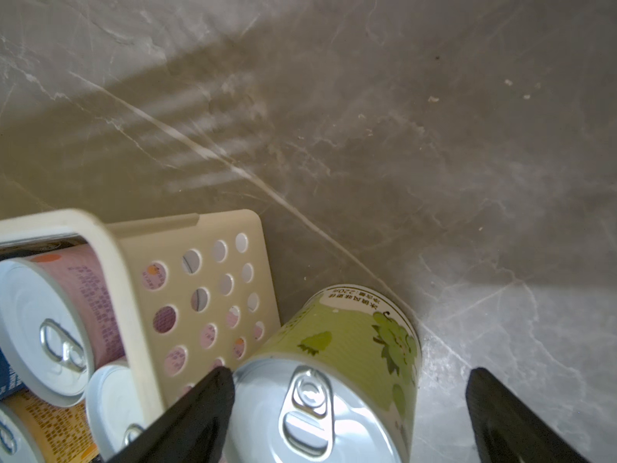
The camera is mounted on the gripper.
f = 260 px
Along the approach direction, how far must the gripper still advance to reach the green can at column 351, row 329? -> 1.5 centimeters
What lateral offset do the fingertips have to make up to be aligned with the green can at column 351, row 329? -> right 0.2 centimeters
So is the basket at column 191, row 280 left of the fingers, or right of them? -> left
Self-check: in my camera frame, up or down to aim at the basket at column 191, row 280? -> up
How far does the camera sit from the basket at column 191, row 280? -> 9.4 centimeters
